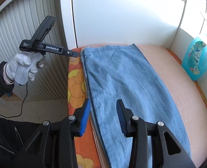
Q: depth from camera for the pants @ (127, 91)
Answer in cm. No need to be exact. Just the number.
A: 23
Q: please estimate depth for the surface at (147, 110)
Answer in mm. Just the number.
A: 200
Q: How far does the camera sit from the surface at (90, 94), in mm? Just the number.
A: 213
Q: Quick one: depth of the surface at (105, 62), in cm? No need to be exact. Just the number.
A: 28
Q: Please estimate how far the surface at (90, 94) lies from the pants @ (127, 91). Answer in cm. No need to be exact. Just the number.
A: 10
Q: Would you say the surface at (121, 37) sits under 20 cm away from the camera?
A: no
